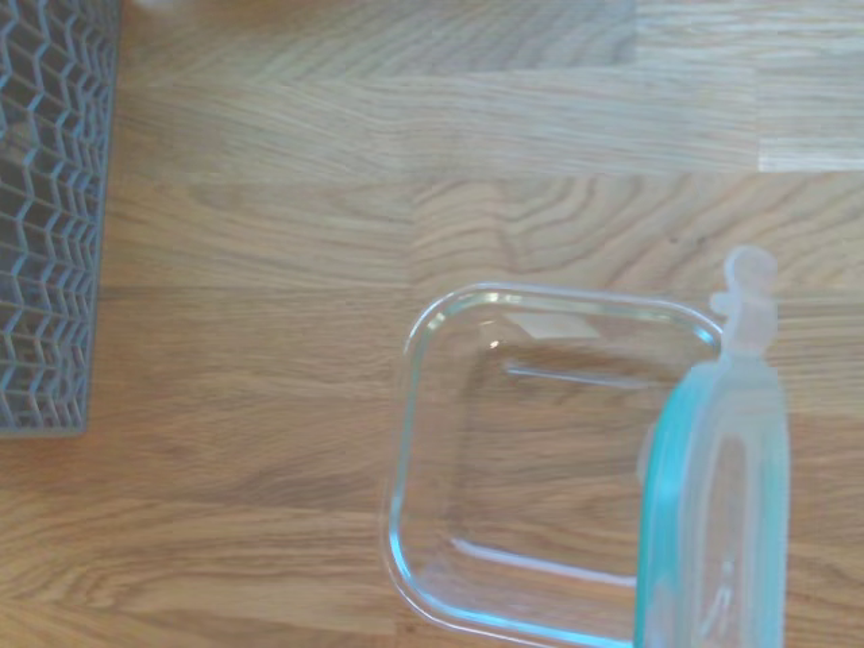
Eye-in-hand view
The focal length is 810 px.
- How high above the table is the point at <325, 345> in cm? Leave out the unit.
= 0.0
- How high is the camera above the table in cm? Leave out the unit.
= 35.1
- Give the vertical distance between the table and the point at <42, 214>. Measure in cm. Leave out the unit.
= 4.1
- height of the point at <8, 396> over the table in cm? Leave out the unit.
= 5.3
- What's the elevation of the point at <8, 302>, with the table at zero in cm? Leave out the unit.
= 5.7
